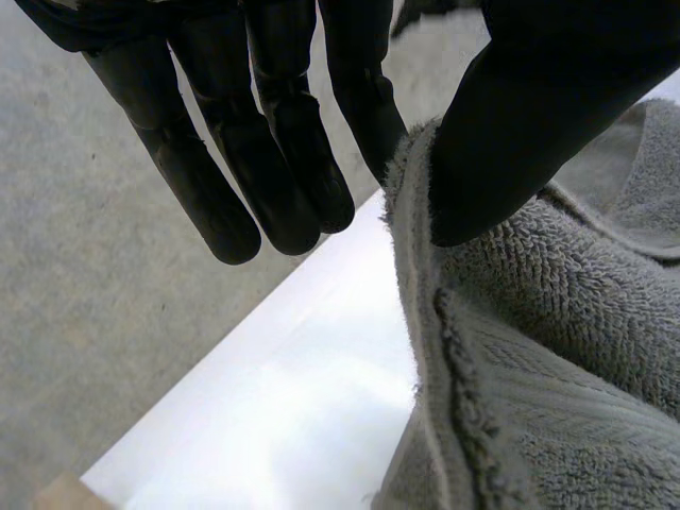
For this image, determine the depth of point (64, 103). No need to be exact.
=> ~54 centimeters
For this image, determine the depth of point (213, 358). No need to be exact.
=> ~63 centimeters
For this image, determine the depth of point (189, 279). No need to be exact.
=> ~63 centimeters
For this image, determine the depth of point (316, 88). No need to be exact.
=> ~72 centimeters
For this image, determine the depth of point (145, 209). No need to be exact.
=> ~59 centimeters
